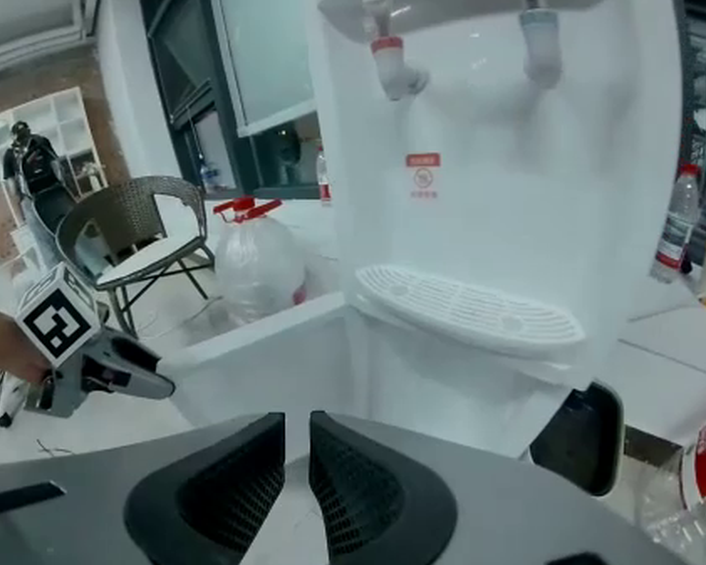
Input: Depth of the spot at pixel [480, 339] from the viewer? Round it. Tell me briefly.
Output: Around 9 inches.
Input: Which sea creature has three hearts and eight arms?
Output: The octopus has three hearts and eight arms.
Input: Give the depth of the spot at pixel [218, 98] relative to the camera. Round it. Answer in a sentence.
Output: It's 41 inches away.
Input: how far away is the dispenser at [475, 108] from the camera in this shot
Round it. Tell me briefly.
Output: About 7 inches from the camera.
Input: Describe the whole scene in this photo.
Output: A gripper's dark-tipped jaws point towards a white water dispenser with two taps, a slotted drip tray and an open lower compartment. On the left are a second gripper with a marker cube, a wicker-style chair and a big clear jug with a red handle. Plastic bottles sit around the room, and windows and a white shelf are in the background.
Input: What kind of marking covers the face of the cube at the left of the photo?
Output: A black-and-white square code pattern
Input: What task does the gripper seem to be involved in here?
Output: Opening or closing the water dispenser's lower door
